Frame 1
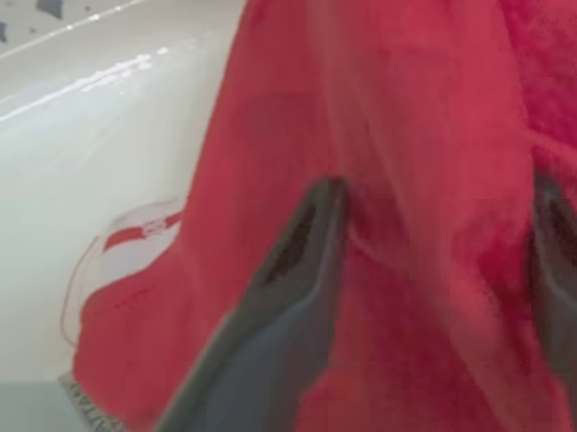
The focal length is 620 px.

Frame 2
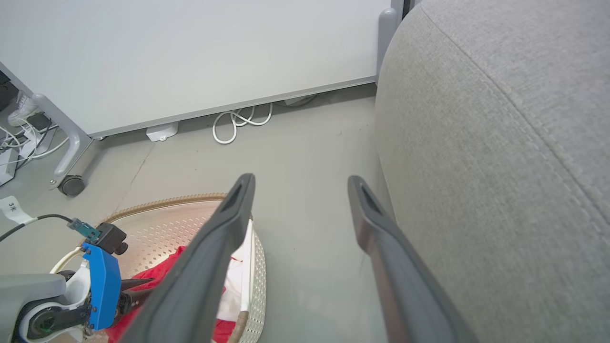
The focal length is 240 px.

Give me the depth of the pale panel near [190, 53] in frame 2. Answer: 22.1 inches
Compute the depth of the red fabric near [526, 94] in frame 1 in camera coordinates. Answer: 3.6 inches
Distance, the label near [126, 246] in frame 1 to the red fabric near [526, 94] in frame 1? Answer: 4.6 inches
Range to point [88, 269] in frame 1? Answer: 7.0 inches
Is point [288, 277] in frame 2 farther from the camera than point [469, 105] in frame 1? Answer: yes
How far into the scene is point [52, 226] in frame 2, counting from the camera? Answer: 24.0 inches
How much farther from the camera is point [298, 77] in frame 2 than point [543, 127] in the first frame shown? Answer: 21.1 inches
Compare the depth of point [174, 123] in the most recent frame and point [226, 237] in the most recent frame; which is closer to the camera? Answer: point [226, 237] in the most recent frame
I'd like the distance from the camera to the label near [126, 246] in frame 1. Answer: 6.9 inches
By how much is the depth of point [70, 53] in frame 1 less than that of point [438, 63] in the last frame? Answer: 1.9 inches
